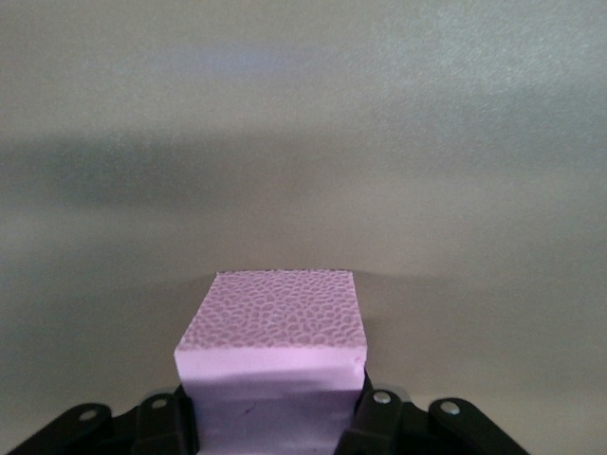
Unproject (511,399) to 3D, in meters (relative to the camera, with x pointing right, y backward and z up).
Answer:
(0.104, -0.183, -0.086)

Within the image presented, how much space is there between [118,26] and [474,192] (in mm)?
157

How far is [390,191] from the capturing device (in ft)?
0.507

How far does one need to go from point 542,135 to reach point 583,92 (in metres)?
0.020

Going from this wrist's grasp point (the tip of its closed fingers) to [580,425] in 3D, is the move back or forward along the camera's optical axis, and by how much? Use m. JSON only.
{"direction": "forward", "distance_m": 0.022}

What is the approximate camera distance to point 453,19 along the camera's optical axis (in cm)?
13.5

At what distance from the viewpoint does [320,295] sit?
14.1cm

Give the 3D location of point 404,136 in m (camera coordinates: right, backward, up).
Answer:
(0.040, -0.148, 0.037)

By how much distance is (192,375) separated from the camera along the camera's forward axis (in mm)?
113

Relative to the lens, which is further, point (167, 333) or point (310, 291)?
point (167, 333)

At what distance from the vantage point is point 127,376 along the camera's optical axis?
18.6 centimetres

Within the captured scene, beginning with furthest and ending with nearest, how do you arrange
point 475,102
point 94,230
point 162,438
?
point 94,230
point 475,102
point 162,438

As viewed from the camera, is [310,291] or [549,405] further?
[549,405]

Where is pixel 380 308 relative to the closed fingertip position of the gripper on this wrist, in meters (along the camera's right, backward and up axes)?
(0.046, -0.006, 0.023)

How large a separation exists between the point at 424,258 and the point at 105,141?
0.145 m

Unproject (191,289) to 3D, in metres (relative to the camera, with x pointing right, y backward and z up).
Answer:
(-0.053, -0.170, -0.028)

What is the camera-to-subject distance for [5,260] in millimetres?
169

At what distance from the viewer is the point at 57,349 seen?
0.183 metres

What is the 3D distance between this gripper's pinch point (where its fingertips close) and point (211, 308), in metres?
0.050

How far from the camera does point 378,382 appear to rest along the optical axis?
0.598 feet

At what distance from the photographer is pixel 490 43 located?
0.137 meters

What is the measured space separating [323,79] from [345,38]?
0.055 ft

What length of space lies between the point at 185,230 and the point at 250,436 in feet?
0.286

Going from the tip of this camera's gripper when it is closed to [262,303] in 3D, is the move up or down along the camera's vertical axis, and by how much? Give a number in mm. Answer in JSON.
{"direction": "up", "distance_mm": 32}

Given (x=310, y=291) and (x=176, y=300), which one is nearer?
(x=310, y=291)

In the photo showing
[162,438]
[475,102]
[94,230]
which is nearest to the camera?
[162,438]

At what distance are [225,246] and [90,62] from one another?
0.091 metres
